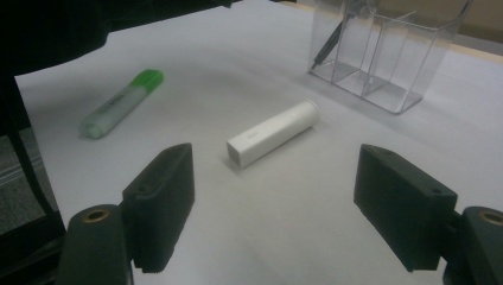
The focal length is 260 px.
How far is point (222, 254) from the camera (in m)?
0.160
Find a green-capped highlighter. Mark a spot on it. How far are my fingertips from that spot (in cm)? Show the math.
Where the fingertips would meet: pixel (271, 157), depth ≈ 11.2 cm
Green-capped highlighter: pixel (121, 102), depth ≈ 26.6 cm
Forward = object depth − fingertip depth = 26.6 − 11.2 = 15.4 cm
Right of the fingertips ≈ -14.3 cm
Down from the fingertips ≈ -4.8 cm
Straight-line distance = √(forward² + right² + down²) = √(15.4² + (-14.3)² + (-4.8)²) = 21.6 cm
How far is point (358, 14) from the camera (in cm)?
24.4
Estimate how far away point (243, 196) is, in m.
0.192
